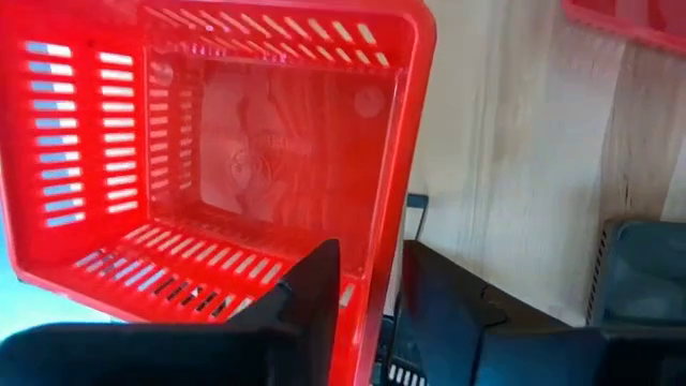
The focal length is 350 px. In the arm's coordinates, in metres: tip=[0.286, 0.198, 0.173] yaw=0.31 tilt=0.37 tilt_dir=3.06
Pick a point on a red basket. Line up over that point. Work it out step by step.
Red basket: at (210, 119)
Where the gripper would land: (377, 256)
Error right in the image ≈ -0.102 m
Error up in the image ≈ 0.043 m
Image right, in the arm's axes = (cos(yaw), sin(yaw)) = (cos(0.31), sin(0.31)) = (0.952, 0.305)
Image up, in the arm's axes = (-sin(yaw), cos(yaw)) = (-0.305, 0.952)
Move = error right * image right + error up * image up = -0.102 * (0.952, 0.305) + 0.043 * (-0.305, 0.952) = (-0.110, 0.010) m
Target = tip + move = (0.286, 0.198) + (-0.110, 0.010) = (0.176, 0.208) m
Distance to move = sqrt((-0.110)^2 + 0.010^2) = 0.110 m
Lined up to begin with (within 0.02 m)? 0.110 >= 0.02, so no
